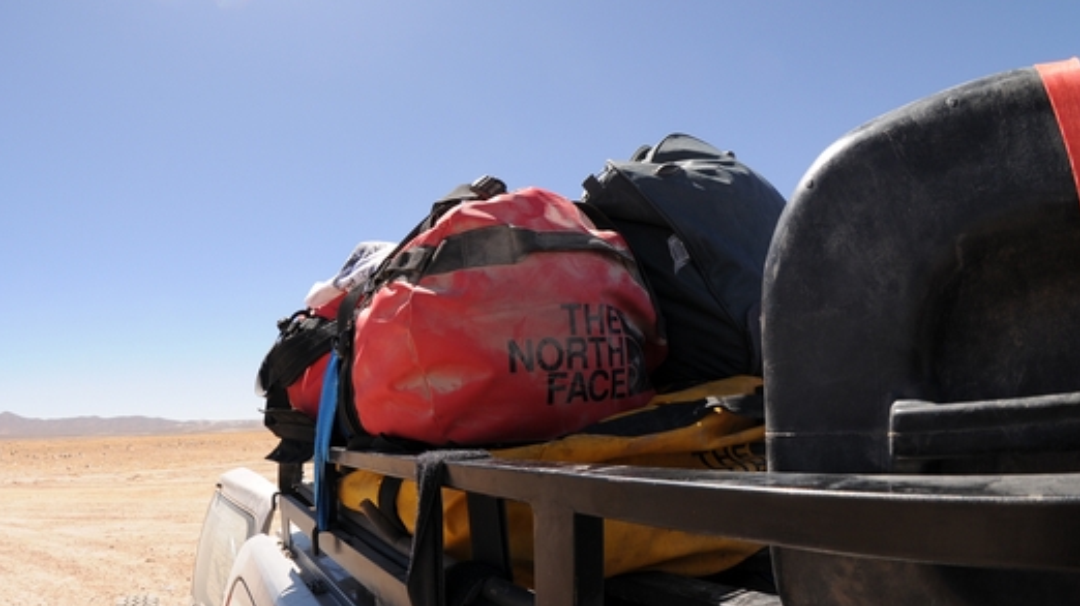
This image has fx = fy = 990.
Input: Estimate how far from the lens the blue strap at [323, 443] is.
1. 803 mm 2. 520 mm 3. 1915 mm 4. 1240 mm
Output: 3
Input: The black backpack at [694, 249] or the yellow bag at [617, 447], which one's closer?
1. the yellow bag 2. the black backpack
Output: 1
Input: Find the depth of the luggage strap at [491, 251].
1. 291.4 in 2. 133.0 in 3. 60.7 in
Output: 3
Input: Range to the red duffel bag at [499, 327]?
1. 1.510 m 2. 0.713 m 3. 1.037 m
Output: 1
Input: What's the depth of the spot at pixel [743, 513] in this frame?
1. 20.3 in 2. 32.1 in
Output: 2
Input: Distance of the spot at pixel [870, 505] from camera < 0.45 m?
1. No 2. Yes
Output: 1
